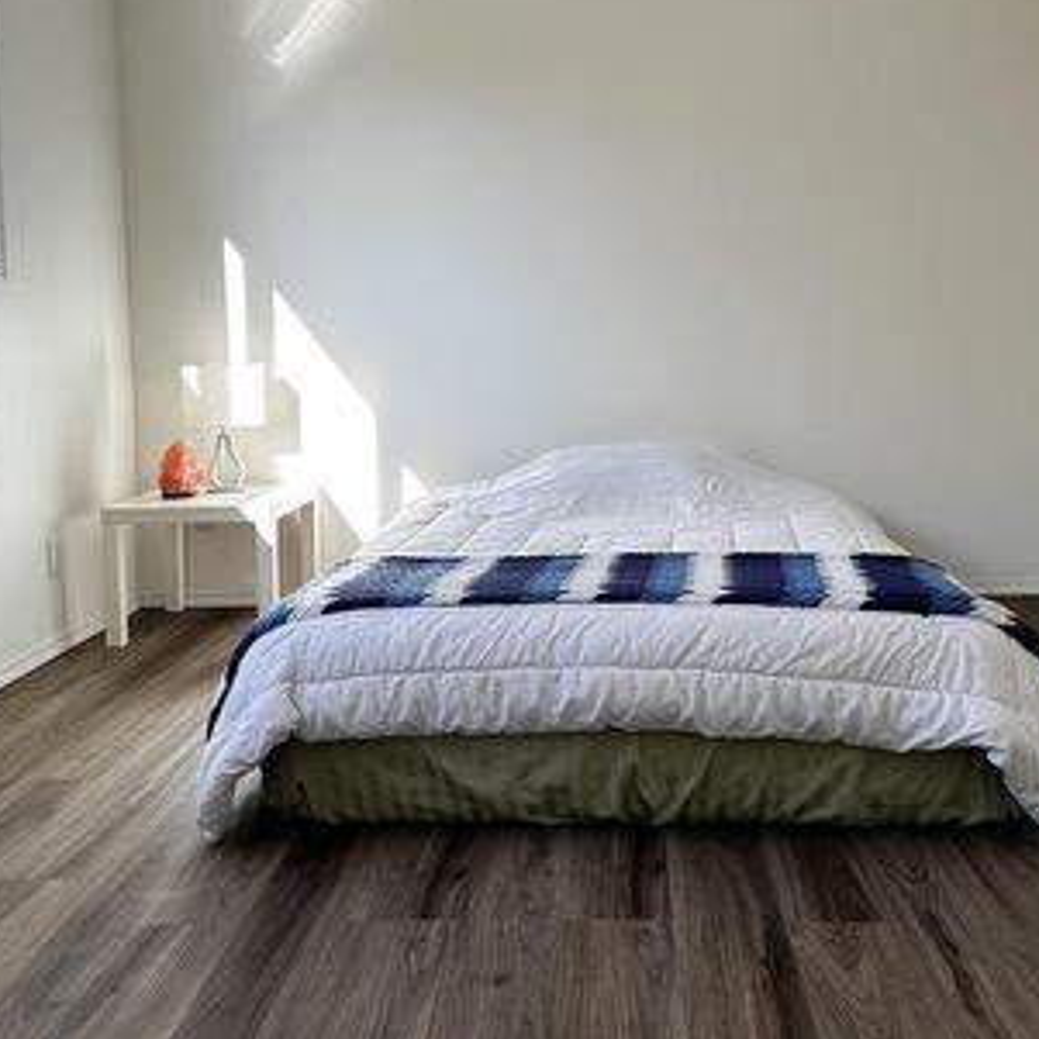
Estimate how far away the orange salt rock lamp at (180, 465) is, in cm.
388.9
